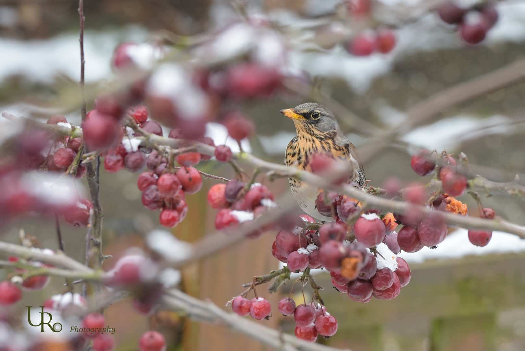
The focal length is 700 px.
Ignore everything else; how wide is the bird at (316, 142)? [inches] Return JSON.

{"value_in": 2.7}

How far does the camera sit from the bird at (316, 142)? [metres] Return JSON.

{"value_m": 0.700}

